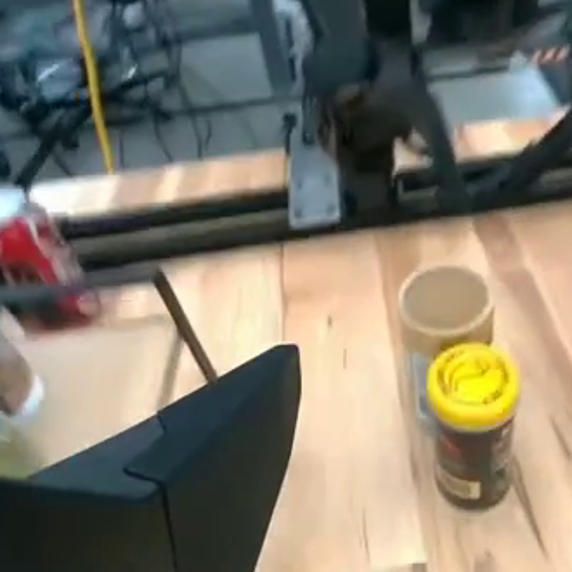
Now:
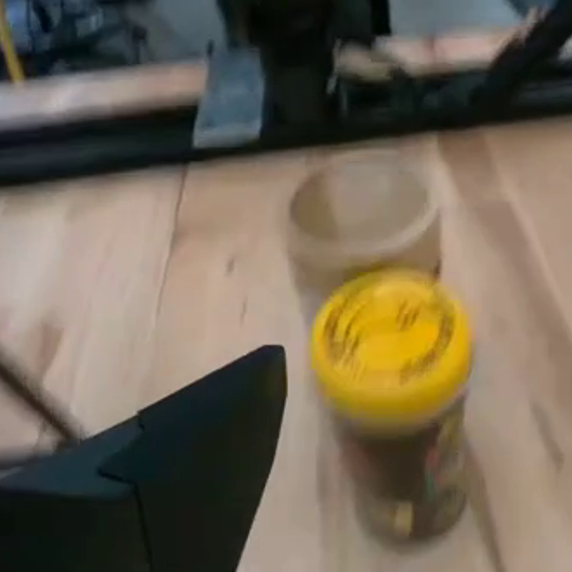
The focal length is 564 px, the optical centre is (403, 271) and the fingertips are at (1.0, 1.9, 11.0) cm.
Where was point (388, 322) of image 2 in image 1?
[472, 374]
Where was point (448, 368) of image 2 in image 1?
[505, 400]
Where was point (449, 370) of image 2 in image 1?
[506, 401]
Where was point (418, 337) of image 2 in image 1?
[489, 382]
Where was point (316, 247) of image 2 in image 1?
[421, 326]
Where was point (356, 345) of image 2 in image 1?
[456, 388]
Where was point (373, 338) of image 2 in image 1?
[463, 383]
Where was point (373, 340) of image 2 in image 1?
[463, 384]
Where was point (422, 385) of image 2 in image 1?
[490, 409]
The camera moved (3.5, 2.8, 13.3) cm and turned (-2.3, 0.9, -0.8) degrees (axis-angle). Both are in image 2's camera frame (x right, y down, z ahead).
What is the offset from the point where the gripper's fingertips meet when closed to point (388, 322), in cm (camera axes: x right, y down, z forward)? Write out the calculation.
In image 1: (472, 374)
Lens distortion: small
Without the rotation = (472, 374) rotated by (2.3, -0.9, 0.8) degrees = (461, 351)
Disparity in x = 461 - 388 = 73 px
Pixels from centre = 461 - 403 = 58 px
Depth = (focal length * move right - pixels from centre * move ahead) / disparity = (564 * 3.5 - 58 * 13.3) / 73 = (1974 - 771.4) / 73 = 1202.6 / 73 = 16.5 cm
Right of the camera = (x - centre x) * depth / focal length = (388 - 403) * 16.5 / 564 = -0.4 cm
Down from the camera = (y - centre y) * depth / focal length = (322 - 271) * 16.5 / 564 = 1.5 cm
From the fingertips = (right, down, depth) - fingertips = (-0.4, 1.5, 16.5) - (1.0, 1.9, 11.0) = (-1.4, -0.4, 5.5) cm
If I closed now, would that point be between the fingertips? no
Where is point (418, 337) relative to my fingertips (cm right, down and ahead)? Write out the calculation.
In image 1: (489, 382)
Lens distortion: small
Without the rotation = (489, 382) rotated by (2.3, -0.9, 0.8) degrees = (478, 360)
Disparity in x = 478 - 418 = 60 px
Pixels from centre = 478 - 403 = 75 px
Depth = (focal length * move right - pixels from centre * move ahead) / disparity = (564 * 3.5 - 75 * 13.3) / 60 = (1974 - 997.5) / 60 = 976.5 / 60 = 16.3 cm
Right of the camera = (x - centre x) * depth / focal length = (418 - 403) * 16.3 / 564 = 0.4 cm
Down from the camera = (y - centre y) * depth / focal length = (337 - 271) * 16.3 / 564 = 1.9 cm
From the fingertips = (right, down, depth) - fingertips = (0.4, 1.9, 16.3) - (1.0, 1.9, 11.0) = (-0.6, 0.0, 5.3) cm
If I closed now, would that point be between the fingertips? no
